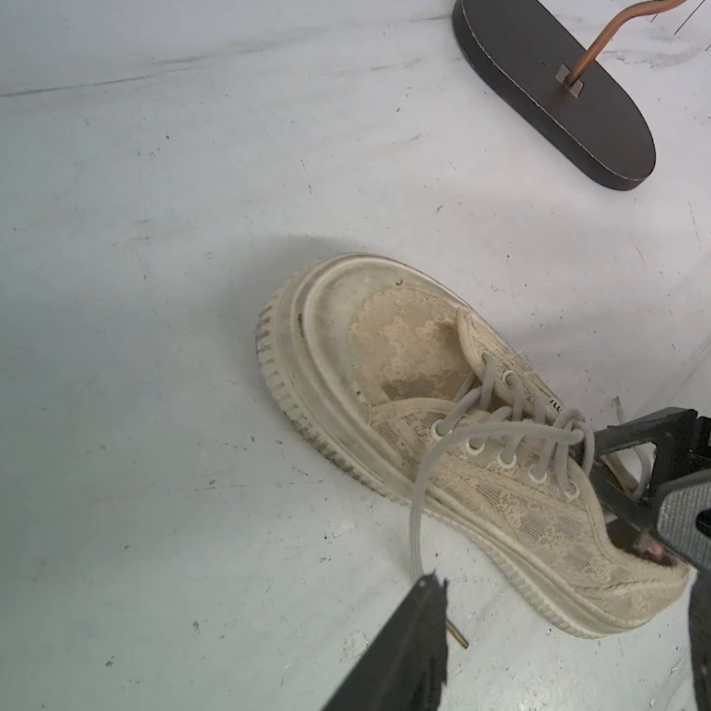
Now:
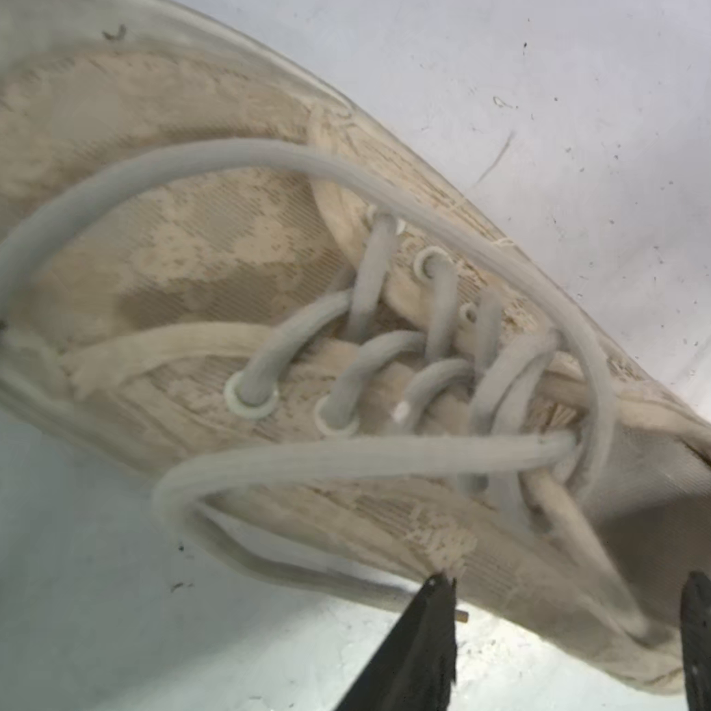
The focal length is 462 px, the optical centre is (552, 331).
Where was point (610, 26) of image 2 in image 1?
[555, 242]
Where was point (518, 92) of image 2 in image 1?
[504, 282]
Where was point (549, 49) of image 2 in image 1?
[521, 257]
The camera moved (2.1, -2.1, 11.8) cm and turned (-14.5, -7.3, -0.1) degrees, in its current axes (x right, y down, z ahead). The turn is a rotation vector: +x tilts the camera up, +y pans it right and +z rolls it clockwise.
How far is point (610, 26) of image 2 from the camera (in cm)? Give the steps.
Same point in image 1: (555, 242)
Lens distortion: small, but non-square pixels can throw off triangulation
Depth ≈ 21.1 cm
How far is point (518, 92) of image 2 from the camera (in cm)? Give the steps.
Same point in image 1: (504, 282)
Lens distortion: small, but non-square pixels can throw off triangulation
Depth ≈ 18.2 cm
